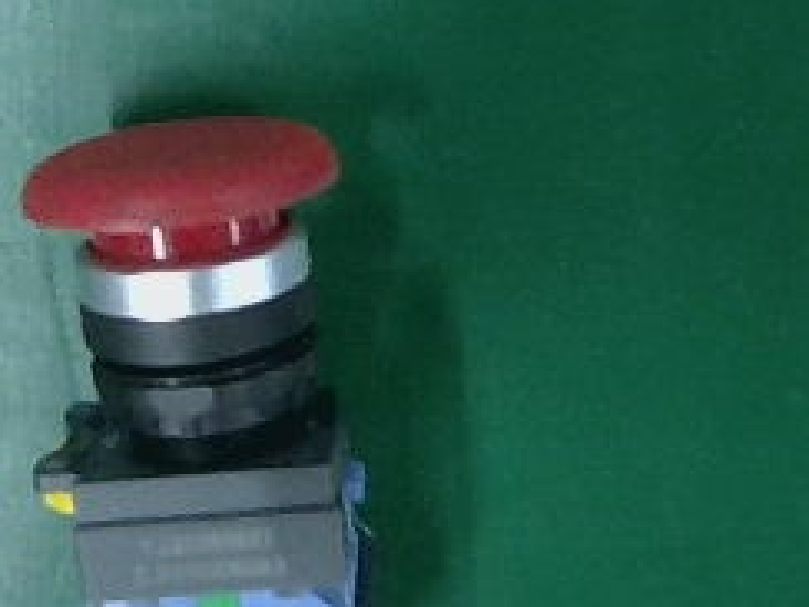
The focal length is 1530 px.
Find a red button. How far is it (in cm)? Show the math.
Pixel: (177, 194)
Edges: (25, 205), (332, 180)
Apparent size = √((332 − 25)² + (205 − 180)²) = 308 px
True size ≈ 3.8 cm
Depth = focal length × true size / apparent size = 1530 × 3.8 / 308 = 18.9 cm
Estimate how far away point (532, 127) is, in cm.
20.9
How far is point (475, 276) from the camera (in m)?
0.212
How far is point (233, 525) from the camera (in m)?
0.181
